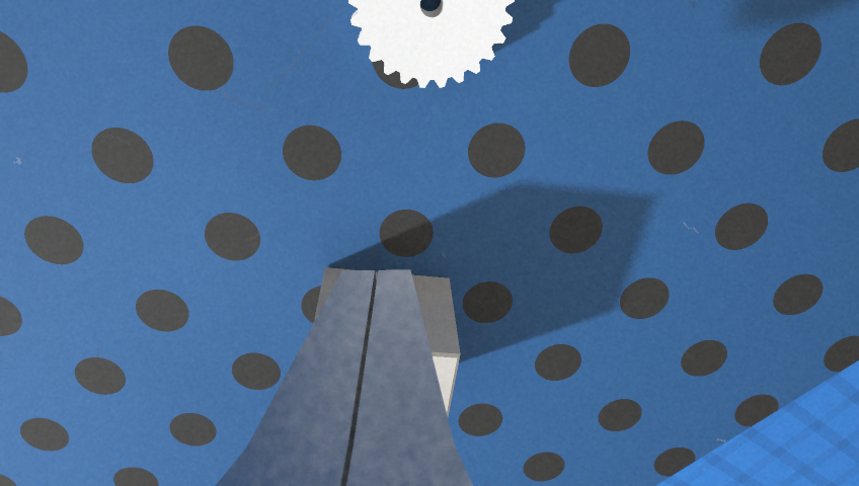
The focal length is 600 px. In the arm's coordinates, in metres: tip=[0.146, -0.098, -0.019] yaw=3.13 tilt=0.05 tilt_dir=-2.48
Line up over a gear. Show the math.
Gear: at (431, 35)
Where the gripper would land: (384, 179)
Gap right in the picture: about 0.013 m
Gap up in the picture: about 0.044 m
Picture right, in the arm's axes = (cos(yaw), sin(yaw)) = (cos(3.13), sin(3.13)) = (-1.000, 0.012)
Picture up, in the arm's axes = (-sin(yaw), cos(yaw)) = (-0.012, -1.000)
Move = gap right * picture right + gap up * picture up = 0.013 * (-1.000, 0.012) + 0.044 * (-0.012, -1.000) = (-0.014, -0.044) m
Target = tip + move = (0.146, -0.098) + (-0.014, -0.044) = (0.132, -0.142) m
Distance to move = sqrt((-0.014)^2 + (-0.044)^2) = 0.046 m
Lined up to begin with (within 0.02 m)? 0.046 >= 0.02, so no
